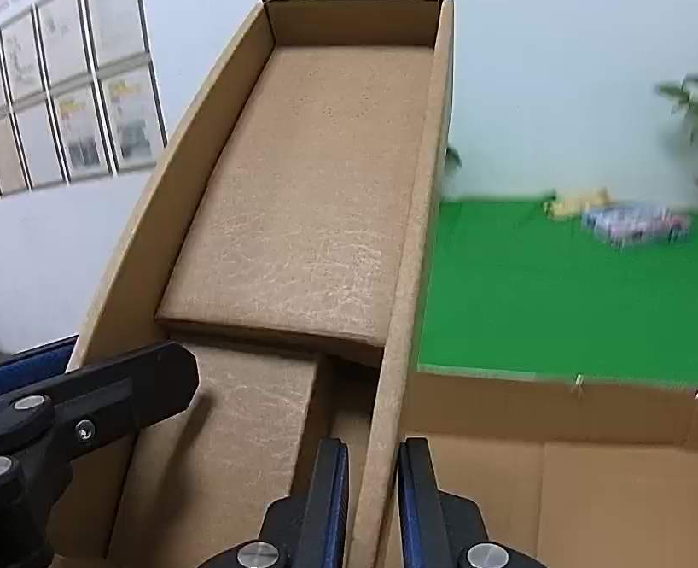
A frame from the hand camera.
What depth would a depth sensor at the camera report for the point at (632, 529), in mm?
Depth: 361 millimetres.

Ranking the point at (319, 524) and the point at (67, 68) by distance from the camera, which comes out farther?
That would be the point at (67, 68).

Estimate how far from the lens the point at (218, 496) is. Give it in mm.
I'd say 135 millimetres.

Which has the larger distance to the camera, the point at (648, 413) or the point at (395, 49)?
The point at (648, 413) is more distant.

How far is the point at (395, 49) from the point at (218, 496), in mm?
It's about 196 millimetres.

Could you estimate how far the point at (107, 230) is from the camera, in mm?
Roughly 1728 millimetres.

Please give distance of the point at (648, 413) from the point at (107, 230). Give it in mm.
Roughly 1765 millimetres in a straight line.

